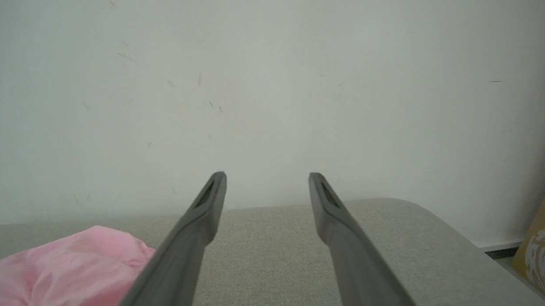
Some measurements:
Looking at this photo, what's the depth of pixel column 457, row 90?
48.8 centimeters.
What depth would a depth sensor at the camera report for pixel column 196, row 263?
7.2 centimeters.
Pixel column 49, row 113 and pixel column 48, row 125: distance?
3.2 centimeters.
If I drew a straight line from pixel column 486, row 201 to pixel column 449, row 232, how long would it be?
44.1 centimeters.
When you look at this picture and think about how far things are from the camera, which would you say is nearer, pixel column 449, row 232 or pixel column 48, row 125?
Pixel column 449, row 232.
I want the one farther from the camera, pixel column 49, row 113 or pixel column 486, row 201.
Pixel column 486, row 201.
